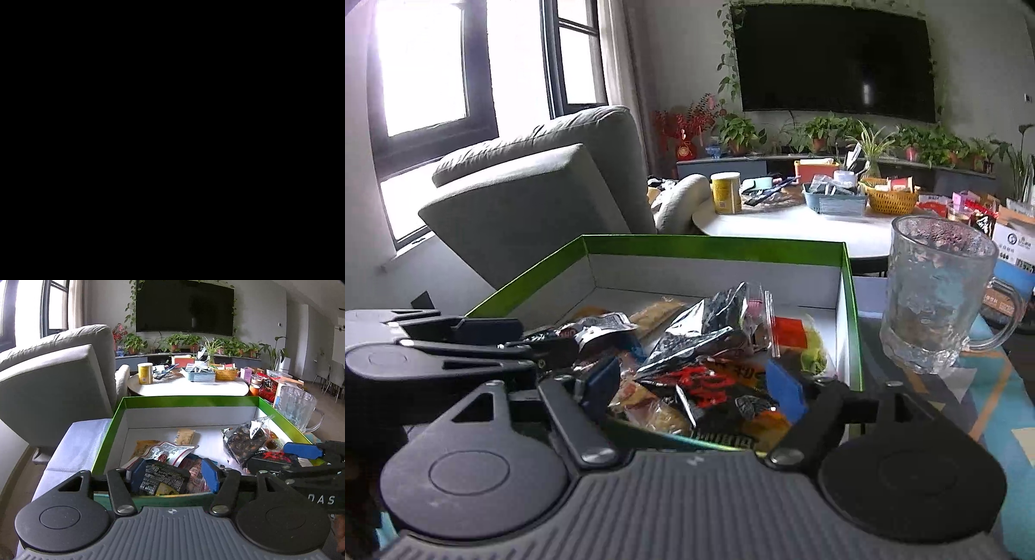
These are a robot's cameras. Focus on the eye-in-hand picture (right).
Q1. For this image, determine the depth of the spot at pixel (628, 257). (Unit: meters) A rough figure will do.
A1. approx. 0.33 meters

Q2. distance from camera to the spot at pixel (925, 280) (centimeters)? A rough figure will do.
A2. approx. 16 centimeters

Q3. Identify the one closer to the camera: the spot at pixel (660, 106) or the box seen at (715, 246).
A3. the box seen at (715, 246)

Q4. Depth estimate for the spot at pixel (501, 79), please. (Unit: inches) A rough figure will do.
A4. approx. 47 inches

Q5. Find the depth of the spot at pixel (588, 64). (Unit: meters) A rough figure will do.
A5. approx. 1.84 meters

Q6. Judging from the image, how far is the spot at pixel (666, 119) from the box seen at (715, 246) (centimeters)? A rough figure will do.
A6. approx. 232 centimeters

